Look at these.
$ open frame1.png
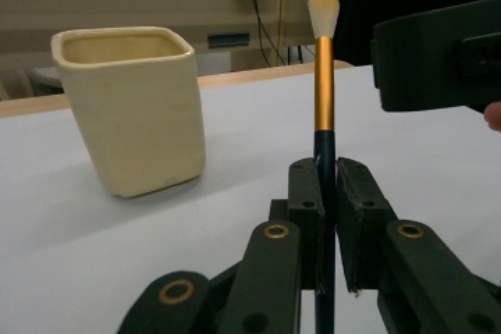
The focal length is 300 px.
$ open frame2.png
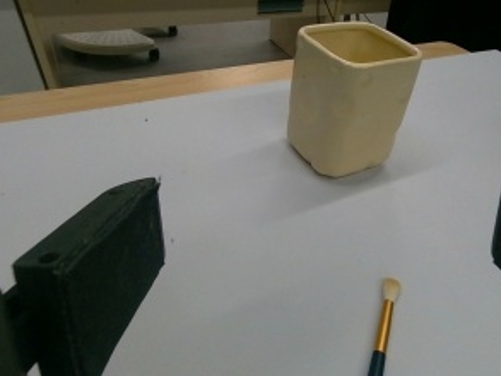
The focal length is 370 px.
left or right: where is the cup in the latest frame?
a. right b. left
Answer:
a.
